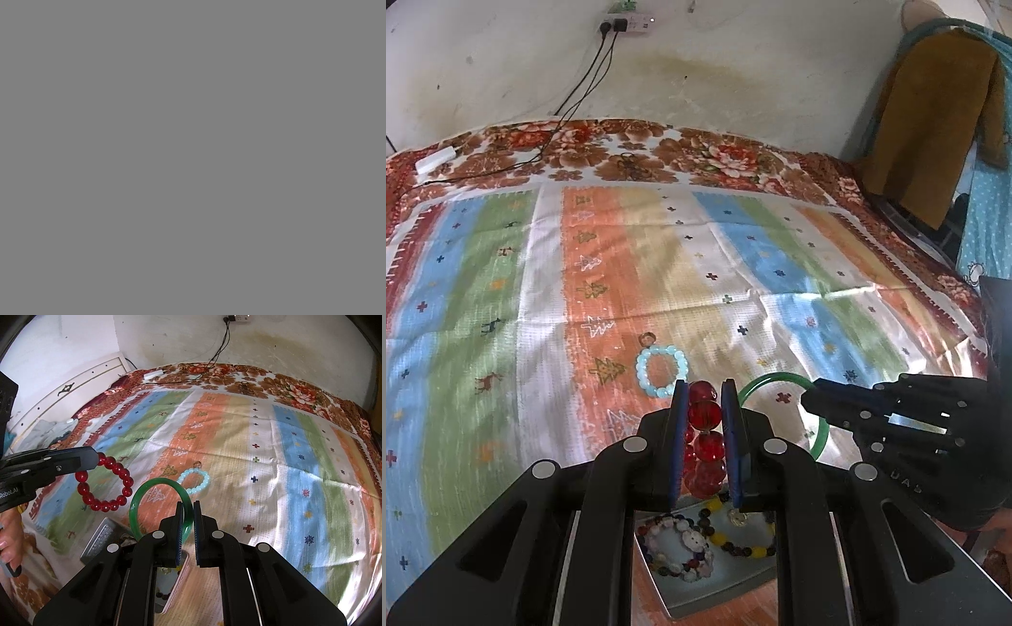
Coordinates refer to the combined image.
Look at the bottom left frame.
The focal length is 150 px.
Q: Need depth of the spot at (90, 430) from the camera. Measure in inches.
A: Somewhere near 20.0 in.
Q: What depth would a depth sensor at the camera report for the tray @ (102, 538)? Measure in inches.
A: Its depth is about 7.3 in.
Q: Is the spot at (274, 461) at less than 23 in from the camera? (yes/no)
A: Yes.
Q: Using depth, how far is the tray @ (102, 538) from the spot at (175, 351)? Measure in inches.
A: I'd say 45.6 in.
Q: what is distance of the spot at (175, 351) to the camera
Measure in inches.
A: 31.8 in, roughly.
